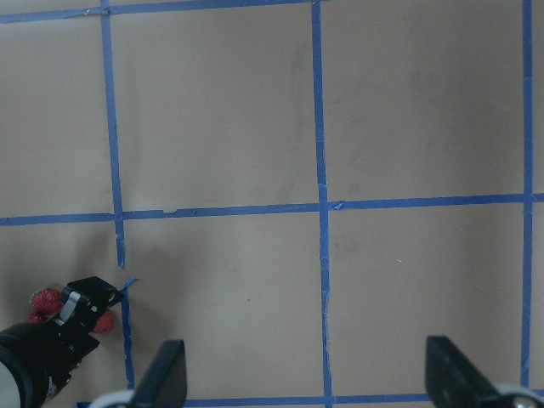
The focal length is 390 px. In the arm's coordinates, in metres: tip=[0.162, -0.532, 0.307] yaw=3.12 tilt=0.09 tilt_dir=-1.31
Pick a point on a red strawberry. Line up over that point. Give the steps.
Red strawberry: at (46, 303)
Going straight down, the gripper lands at: (293, 249)
Error right in the picture ≈ -0.286 m
Error up in the picture ≈ -0.055 m
Picture right, in the arm's axes = (cos(yaw), sin(yaw)) = (cos(3.12), sin(3.12)) = (-1.000, 0.022)
Picture up, in the arm's axes = (-sin(yaw), cos(yaw)) = (-0.022, -1.000)
Move = error right × picture right + error up × picture up = -0.286 × (-1.000, 0.022) + (-0.055) × (-0.022, -1.000) = (0.287, 0.049) m
New position = tip + move = (0.162, -0.532) + (0.287, 0.049) = (0.449, -0.483) m
Distance to move = √(0.287² + 0.049²) = 0.291 m
Lined up already (within 0.02 m)? 0.291 ≥ 0.02, so no
